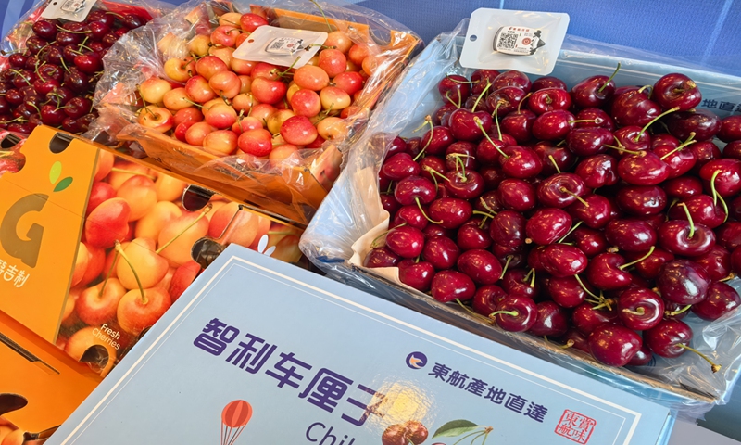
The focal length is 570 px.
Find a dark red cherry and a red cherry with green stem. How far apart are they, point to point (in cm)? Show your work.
Dark red cherry: at (614, 344), depth ≈ 26.5 cm
Red cherry with green stem: at (673, 340), depth ≈ 27.0 cm
Difference in the image plane ≈ 3.1 cm
Depth difference = 27.0 − 26.5 = 0.5 cm
Distance = √(difference in the image plane² + depth difference²) = √(3.1² + 0.5²) = 3.1 cm
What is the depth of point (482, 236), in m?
0.317
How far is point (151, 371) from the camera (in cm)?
26.3
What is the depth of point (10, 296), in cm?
36.3
